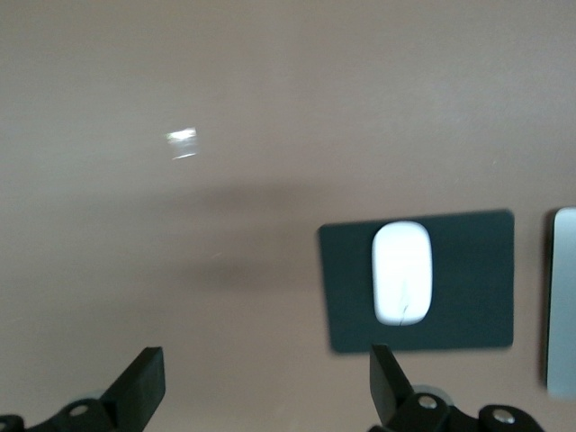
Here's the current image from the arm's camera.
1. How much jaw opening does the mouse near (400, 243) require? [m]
0.063m.
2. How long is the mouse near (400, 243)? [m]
0.122m.
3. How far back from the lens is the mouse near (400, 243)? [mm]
375mm.
